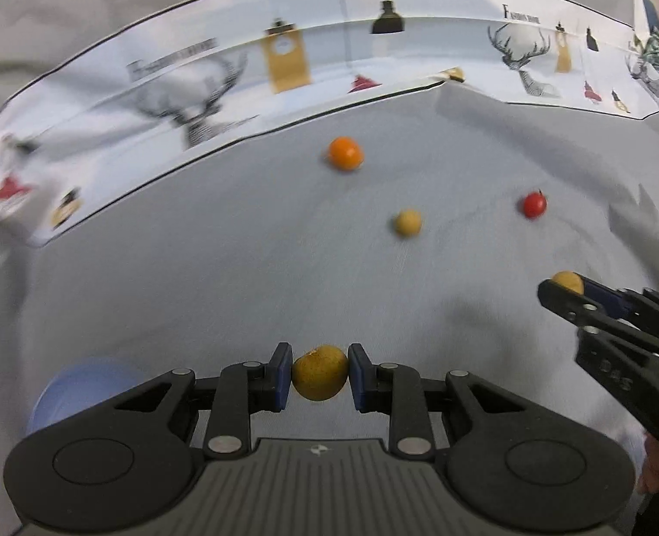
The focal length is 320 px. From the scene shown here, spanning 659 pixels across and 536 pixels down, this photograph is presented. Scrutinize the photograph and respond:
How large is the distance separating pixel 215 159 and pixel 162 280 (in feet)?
0.550

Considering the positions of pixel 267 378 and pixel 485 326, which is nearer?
pixel 267 378

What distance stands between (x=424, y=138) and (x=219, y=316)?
32.4cm

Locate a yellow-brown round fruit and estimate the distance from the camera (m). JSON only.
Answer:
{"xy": [320, 372], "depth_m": 0.123}

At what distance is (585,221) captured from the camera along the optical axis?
1.064 feet

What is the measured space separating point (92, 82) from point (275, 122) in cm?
28.4

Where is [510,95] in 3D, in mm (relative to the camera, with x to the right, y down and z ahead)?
(332, -316, 459)

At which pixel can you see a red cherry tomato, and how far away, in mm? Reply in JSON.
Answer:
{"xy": [534, 205], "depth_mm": 322}

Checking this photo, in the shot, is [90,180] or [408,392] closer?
[408,392]

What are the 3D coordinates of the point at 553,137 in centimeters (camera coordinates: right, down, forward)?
(31.1, -18.2, 34.1)

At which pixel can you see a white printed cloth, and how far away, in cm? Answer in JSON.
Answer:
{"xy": [244, 83], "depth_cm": 41.5}

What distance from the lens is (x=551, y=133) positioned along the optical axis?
1.120 ft

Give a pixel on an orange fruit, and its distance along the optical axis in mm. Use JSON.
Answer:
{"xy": [346, 153], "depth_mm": 342}

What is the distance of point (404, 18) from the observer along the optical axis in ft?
1.260

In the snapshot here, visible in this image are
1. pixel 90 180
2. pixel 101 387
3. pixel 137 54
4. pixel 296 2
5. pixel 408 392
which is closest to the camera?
pixel 408 392

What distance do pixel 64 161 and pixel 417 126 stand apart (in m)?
0.533

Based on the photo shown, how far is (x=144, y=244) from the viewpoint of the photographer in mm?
320

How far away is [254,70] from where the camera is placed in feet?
1.328

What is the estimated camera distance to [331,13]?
1.186ft

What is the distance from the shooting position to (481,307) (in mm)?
278

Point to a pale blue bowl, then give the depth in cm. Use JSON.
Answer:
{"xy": [78, 388], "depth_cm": 22.0}

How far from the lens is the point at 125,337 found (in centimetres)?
26.8
